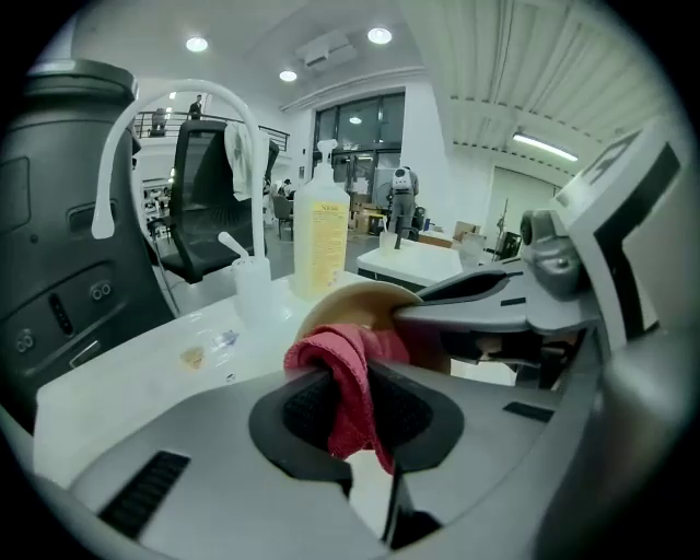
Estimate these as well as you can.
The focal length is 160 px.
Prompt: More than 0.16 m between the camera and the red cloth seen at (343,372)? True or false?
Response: false

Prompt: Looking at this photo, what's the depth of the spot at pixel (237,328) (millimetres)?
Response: Looks like 244 mm.

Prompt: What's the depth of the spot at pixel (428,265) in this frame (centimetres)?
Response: It's 68.5 cm away.

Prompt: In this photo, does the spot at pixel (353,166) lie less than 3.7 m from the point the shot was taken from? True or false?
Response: false

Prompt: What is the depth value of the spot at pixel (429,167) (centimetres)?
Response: Depth: 365.9 cm.

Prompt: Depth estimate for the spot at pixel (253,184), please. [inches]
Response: Somewhere near 7.4 in.

